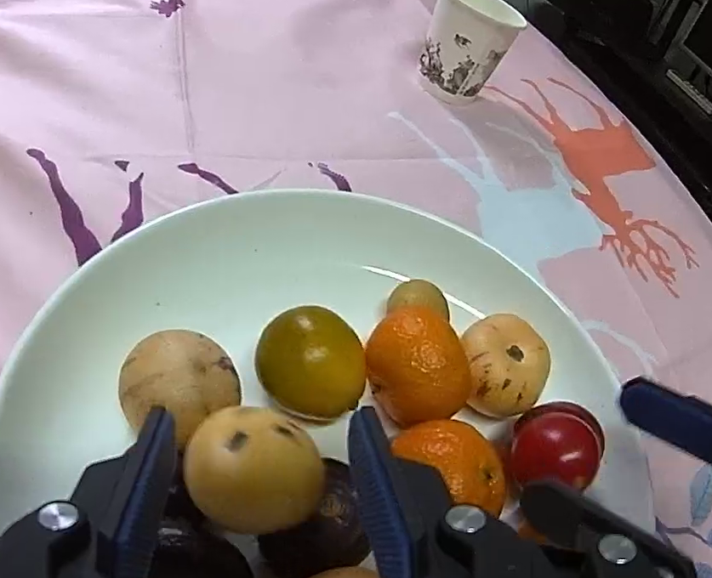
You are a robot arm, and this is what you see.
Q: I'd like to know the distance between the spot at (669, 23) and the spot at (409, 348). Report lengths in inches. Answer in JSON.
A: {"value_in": 61.3}
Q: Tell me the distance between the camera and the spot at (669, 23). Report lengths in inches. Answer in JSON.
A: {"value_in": 46.2}
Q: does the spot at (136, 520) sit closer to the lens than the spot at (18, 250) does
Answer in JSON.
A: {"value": true}
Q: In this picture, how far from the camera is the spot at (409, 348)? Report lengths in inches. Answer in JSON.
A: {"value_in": 7.2}
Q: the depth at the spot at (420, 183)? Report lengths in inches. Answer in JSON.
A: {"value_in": 12.4}
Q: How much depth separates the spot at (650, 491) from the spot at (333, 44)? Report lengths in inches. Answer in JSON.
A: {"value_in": 8.0}
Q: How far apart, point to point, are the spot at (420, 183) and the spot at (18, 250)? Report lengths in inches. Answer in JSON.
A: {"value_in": 9.0}
